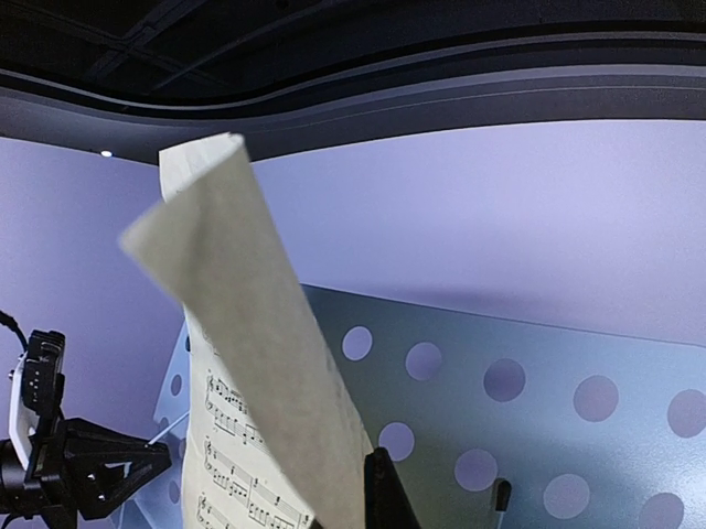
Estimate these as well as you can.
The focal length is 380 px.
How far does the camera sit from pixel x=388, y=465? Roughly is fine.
About 8 centimeters from the camera.
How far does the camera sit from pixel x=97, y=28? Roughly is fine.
Roughly 172 centimeters.
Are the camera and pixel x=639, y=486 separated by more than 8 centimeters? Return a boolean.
true
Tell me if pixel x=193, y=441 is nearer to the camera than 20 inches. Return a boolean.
true
